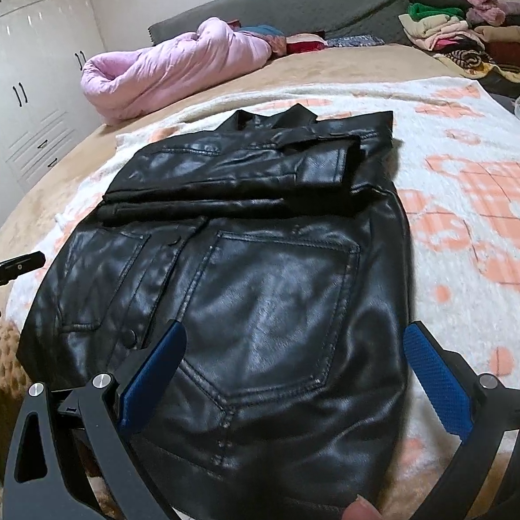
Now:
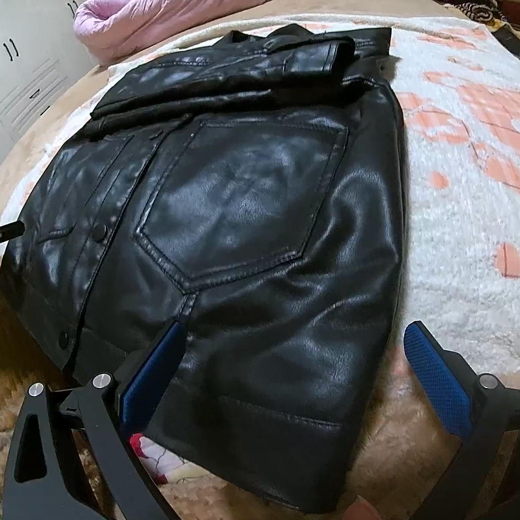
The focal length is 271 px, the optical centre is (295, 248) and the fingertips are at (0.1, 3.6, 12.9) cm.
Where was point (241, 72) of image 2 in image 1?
[253, 177]
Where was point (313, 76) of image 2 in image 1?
[324, 188]
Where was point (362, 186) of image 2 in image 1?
[375, 316]
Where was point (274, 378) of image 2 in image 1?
[305, 479]
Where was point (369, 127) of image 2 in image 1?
[380, 251]
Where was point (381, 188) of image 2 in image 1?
[391, 318]
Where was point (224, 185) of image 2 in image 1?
[248, 307]
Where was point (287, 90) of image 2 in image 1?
[299, 199]
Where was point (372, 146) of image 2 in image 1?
[383, 272]
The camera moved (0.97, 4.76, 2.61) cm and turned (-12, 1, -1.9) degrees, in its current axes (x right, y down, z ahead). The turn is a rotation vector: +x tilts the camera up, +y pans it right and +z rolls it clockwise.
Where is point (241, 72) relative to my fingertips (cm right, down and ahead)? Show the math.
In image 1: (253, 177)
Lens distortion: too large to triangulate
Depth by eye ≈ 23.2 cm
Right of the camera ≈ -5.6 cm
Down from the camera ≈ -18.2 cm
From the fingertips = (right, down, depth) - fingertips = (-5.6, -18.2, 23.2) - (0.1, 3.6, 12.9) = (-5.7, -21.8, 10.3) cm
Would closing now pinch that exact spot? no
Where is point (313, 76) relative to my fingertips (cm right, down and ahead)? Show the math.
In image 1: (324, 188)
Lens distortion: too large to triangulate
Depth by eye ≈ 20.8 cm
Right of the camera ≈ 1.6 cm
Down from the camera ≈ -15.5 cm
From the fingertips = (right, down, depth) - fingertips = (1.6, -15.5, 20.8) - (0.1, 3.6, 12.9) = (1.5, -19.1, 7.9) cm
Would closing now pinch that exact spot? no
